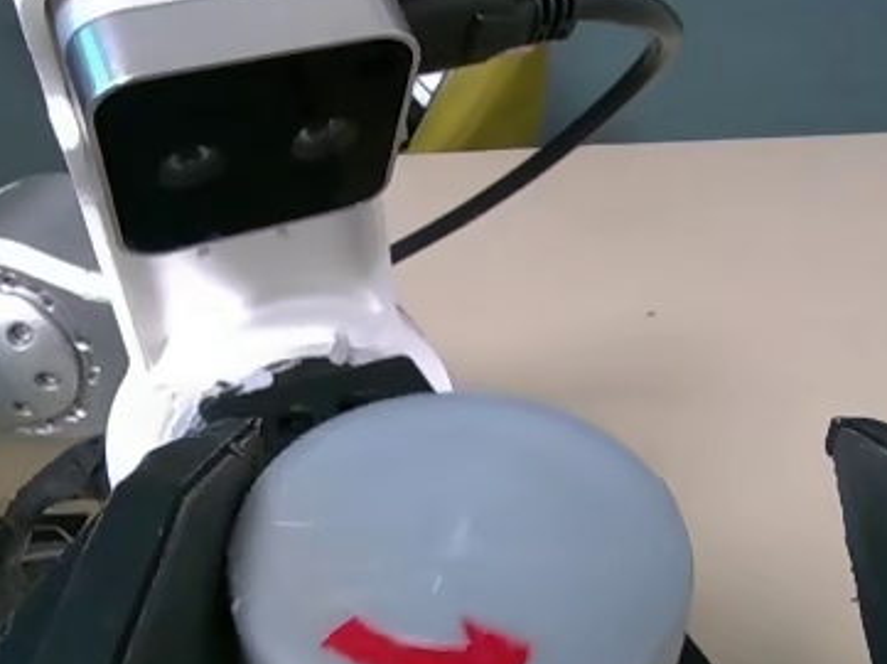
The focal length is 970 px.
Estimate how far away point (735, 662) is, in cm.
29.6
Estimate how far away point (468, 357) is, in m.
0.455
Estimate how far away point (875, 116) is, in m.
1.303
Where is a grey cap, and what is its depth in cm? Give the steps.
Position in the image: (463, 569)
Edges: (231, 577), (688, 588)
Size in the image = sqrt((688 - 231)^2 + (588 - 577)^2) = 457 px
Actual size: about 4.8 cm
Distance from the camera = focal length * actual size / size in the image = 970 * 4.8 / 457 = 10.2 cm
